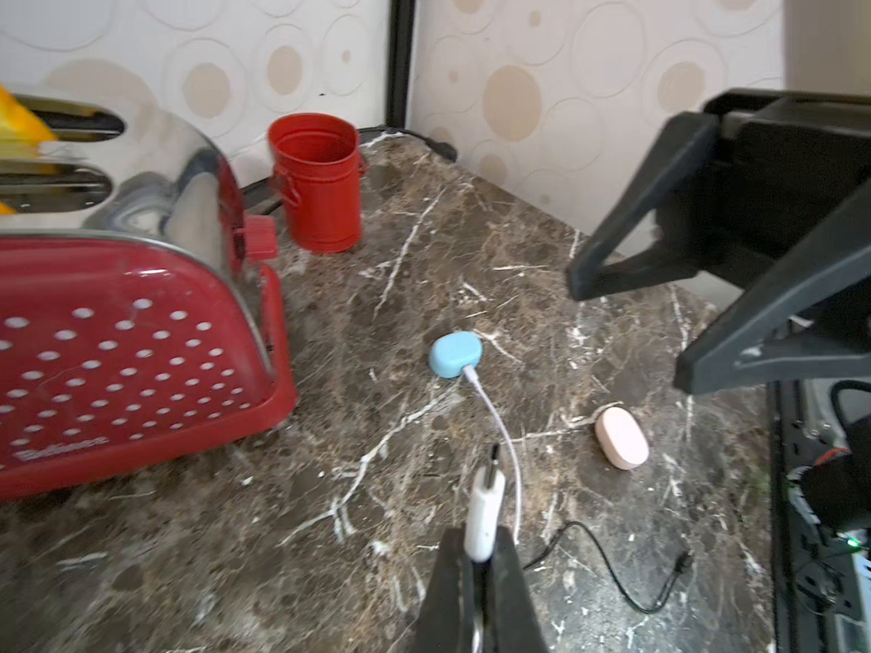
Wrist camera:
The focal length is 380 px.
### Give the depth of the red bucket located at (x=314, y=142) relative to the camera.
44.9 centimeters

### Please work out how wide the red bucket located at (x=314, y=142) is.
9.0 centimeters

